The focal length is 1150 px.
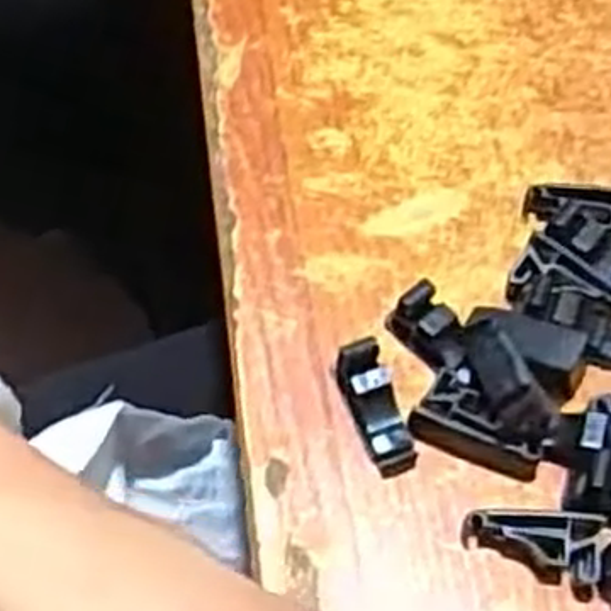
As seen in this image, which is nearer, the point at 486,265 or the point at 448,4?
the point at 486,265

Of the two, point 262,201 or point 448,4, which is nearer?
point 262,201

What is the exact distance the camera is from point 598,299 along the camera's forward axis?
0.28m

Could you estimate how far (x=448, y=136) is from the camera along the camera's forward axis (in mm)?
315

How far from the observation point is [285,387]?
11.00 inches

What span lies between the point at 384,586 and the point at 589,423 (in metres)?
0.06

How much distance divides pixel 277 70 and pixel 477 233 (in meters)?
0.07

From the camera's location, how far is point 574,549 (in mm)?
255

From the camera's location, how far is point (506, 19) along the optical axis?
33.5 centimetres

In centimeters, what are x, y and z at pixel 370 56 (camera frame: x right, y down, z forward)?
(1.9, -7.1, 32.9)

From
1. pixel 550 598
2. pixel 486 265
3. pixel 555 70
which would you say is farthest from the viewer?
pixel 555 70

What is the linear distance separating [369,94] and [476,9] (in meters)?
0.05

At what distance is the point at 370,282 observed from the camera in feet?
0.96

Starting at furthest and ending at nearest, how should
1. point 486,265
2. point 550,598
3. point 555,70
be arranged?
point 555,70 → point 486,265 → point 550,598

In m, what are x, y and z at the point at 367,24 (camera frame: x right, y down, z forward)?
(0.018, -0.082, 0.335)

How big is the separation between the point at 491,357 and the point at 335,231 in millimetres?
57

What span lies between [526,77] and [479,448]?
0.12m

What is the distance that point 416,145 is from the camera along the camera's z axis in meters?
0.31

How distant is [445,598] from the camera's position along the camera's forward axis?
0.842 ft

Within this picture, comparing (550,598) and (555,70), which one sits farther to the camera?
(555,70)

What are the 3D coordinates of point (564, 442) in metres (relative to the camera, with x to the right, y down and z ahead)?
(0.060, 0.032, 0.269)

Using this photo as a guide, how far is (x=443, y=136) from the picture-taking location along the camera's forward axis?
0.32m

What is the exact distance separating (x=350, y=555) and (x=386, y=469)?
0.85 inches
